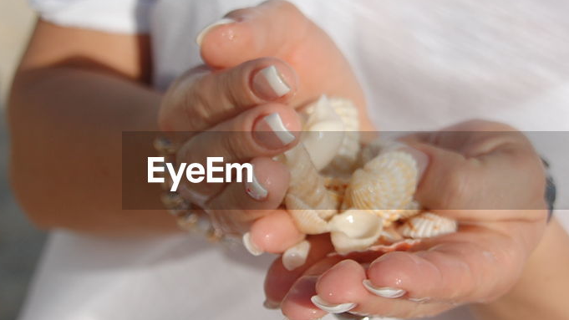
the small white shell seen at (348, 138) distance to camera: 72.6 cm.
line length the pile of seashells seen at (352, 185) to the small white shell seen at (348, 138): 4.3 cm.
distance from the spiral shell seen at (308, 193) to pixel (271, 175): 5.7 cm.
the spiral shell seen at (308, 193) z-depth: 67.5 cm.
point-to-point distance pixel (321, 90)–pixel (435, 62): 7.8 cm.
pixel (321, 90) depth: 74.4 cm.
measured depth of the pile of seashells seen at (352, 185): 69.2 cm.
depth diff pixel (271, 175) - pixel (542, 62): -14.3 cm.
